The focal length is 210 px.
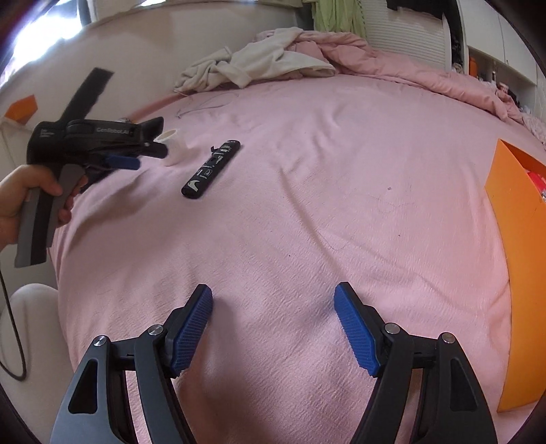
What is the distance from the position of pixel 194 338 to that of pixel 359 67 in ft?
3.818

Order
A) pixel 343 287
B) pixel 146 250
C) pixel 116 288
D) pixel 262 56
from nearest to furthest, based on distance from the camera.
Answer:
pixel 343 287 < pixel 116 288 < pixel 146 250 < pixel 262 56

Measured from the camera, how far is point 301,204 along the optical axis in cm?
16.5

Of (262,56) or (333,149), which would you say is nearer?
(333,149)

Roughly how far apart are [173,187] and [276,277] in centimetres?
16.8

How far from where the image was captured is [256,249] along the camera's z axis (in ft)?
0.462

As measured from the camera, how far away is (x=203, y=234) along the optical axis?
0.158m

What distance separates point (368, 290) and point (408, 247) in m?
0.046

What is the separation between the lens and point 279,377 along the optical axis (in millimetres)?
83

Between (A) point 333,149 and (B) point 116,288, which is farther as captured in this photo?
(A) point 333,149

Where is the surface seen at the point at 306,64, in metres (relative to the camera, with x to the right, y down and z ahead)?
(0.142, -0.688, 0.654)

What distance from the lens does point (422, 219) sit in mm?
134

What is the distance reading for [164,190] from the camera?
218mm

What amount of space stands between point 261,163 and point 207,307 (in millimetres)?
164

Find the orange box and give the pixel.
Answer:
(512, 239)

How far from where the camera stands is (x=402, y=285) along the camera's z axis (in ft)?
0.341

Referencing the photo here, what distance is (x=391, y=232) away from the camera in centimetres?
13.2

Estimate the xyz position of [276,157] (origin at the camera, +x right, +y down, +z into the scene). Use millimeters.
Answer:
(5, -82, 222)
